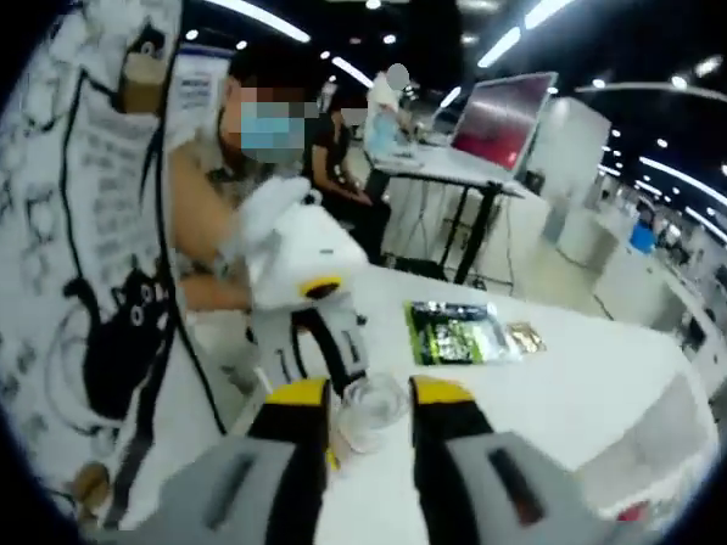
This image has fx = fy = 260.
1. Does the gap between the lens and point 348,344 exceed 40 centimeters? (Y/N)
N
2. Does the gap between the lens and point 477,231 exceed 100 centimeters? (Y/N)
N
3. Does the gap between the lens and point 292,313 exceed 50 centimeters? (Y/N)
N
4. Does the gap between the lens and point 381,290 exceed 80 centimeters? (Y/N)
N
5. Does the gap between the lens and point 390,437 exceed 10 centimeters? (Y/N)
Y
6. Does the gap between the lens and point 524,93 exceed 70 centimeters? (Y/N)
N
